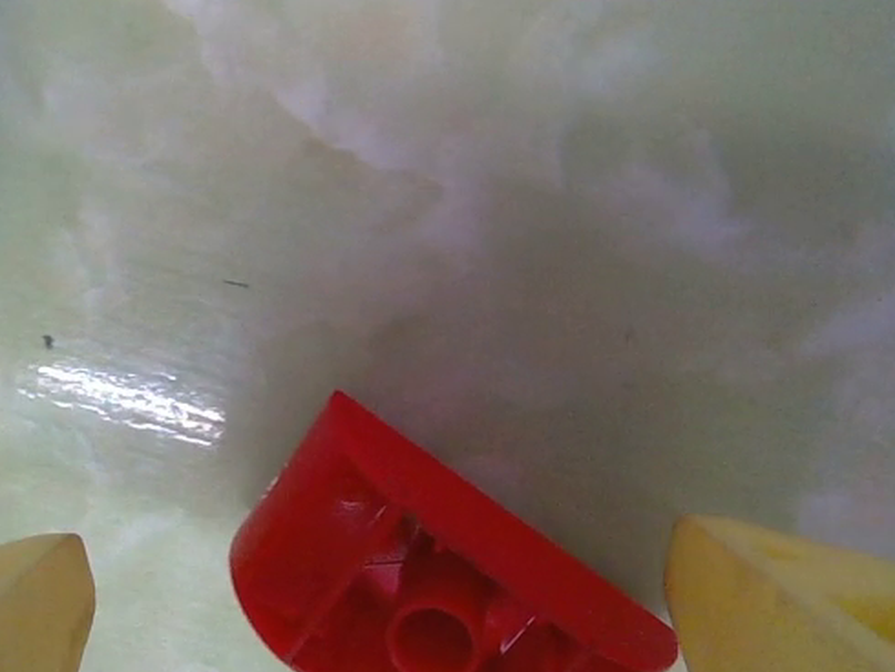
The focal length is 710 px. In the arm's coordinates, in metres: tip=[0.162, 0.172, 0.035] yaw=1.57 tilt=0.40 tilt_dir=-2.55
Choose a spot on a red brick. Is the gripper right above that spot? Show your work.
Red brick: pixel (431, 590)
Spot straight below the gripper: (382, 546)
Error right in the picture ≈ 0.007 m
Error up in the picture ≈ -0.006 m
Picture right, in the arm's axes = (cos(yaw), sin(yaw)) = (cos(1.57), sin(1.57)) = (0.001, 1.000)
Picture up, in the arm's axes = (-sin(yaw), cos(yaw)) = (-1.000, 0.001)
Move = error right · picture right + error up · picture up = 0.007 · (0.001, 1.000) + (-0.006) · (-1.000, 0.001) = (0.006, 0.007) m
New position = tip + move = (0.162, 0.172) + (0.006, 0.007) = (0.168, 0.179) m
Length of the move = √(0.006² + 0.007²) = 0.009 m
Lined up (within 0.02 m)? 0.009 < 0.02, so yes
